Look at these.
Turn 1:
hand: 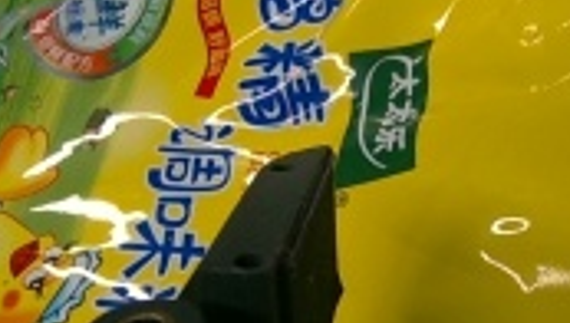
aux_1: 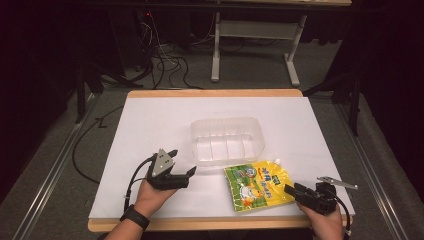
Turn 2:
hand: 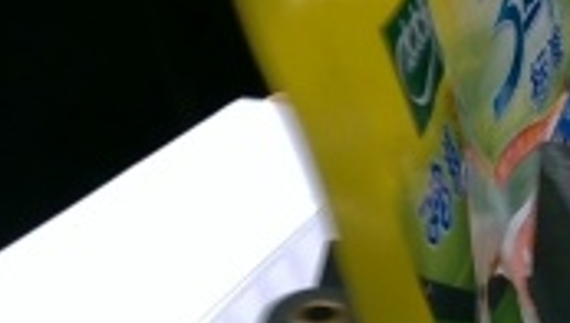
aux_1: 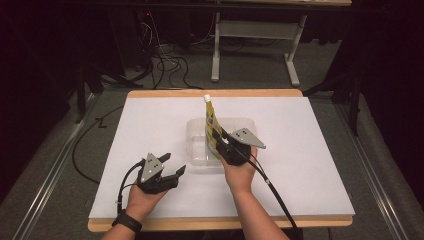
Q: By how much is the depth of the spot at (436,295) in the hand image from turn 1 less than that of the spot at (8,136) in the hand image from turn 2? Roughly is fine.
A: 106 cm.
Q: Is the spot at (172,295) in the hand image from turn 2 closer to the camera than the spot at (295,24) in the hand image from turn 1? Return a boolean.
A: False
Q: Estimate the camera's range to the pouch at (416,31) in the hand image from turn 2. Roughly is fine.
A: Approx. 7 cm.
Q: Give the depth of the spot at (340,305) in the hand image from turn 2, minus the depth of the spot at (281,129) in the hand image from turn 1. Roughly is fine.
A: -8 cm.
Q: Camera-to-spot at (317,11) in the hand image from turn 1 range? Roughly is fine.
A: Approx. 17 cm.
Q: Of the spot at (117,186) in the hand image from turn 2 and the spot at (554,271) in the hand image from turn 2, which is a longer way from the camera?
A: The spot at (117,186) in the hand image from turn 2.
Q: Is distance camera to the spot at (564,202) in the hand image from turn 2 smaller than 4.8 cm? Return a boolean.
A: False
